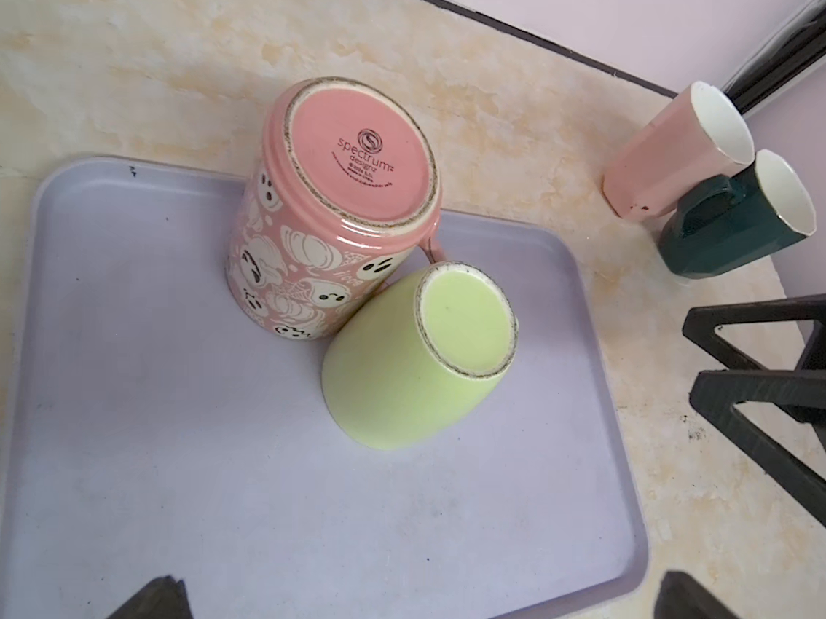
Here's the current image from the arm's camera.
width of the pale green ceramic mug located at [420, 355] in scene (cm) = 6.9
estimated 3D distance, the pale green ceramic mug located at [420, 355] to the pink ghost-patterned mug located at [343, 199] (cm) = 7.0
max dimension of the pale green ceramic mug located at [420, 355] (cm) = 11.5
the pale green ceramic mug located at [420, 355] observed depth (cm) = 21.7
